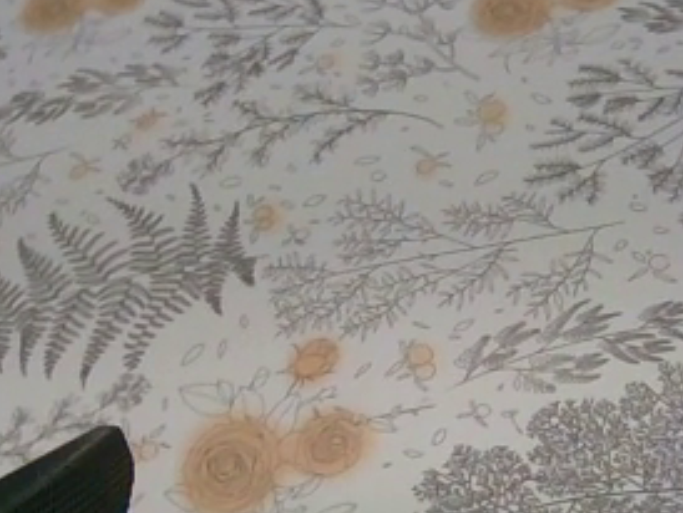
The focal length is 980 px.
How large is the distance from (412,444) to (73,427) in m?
0.148

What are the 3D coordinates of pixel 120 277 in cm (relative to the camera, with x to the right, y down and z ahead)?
(-10.1, 1.0, 46.1)

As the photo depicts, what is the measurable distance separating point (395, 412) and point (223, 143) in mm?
175

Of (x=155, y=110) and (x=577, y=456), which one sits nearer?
(x=577, y=456)

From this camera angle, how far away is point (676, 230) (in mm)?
404

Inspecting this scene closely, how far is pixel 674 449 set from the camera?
13.93 inches

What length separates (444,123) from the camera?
46.5 centimetres

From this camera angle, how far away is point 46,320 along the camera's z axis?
0.458m

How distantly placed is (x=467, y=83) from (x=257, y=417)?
0.191m

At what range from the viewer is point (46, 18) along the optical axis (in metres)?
0.575

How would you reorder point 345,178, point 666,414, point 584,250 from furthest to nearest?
point 345,178 > point 584,250 > point 666,414

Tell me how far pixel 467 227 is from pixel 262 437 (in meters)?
0.126

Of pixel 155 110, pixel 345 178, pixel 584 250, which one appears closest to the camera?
pixel 584 250

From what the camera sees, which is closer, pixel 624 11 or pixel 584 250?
pixel 584 250

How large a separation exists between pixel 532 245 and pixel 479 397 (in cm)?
7.4

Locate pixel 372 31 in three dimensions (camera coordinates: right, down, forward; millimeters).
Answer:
(17, -115, 510)

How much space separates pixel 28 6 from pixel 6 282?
19.1cm

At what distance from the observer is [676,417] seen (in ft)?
1.182

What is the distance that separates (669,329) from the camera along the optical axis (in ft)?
1.249

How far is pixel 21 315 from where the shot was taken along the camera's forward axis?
0.463m

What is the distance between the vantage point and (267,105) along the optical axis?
0.498m

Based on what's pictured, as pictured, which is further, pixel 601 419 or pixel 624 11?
pixel 624 11

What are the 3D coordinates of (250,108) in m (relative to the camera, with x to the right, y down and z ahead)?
(-0.044, -0.073, 0.500)
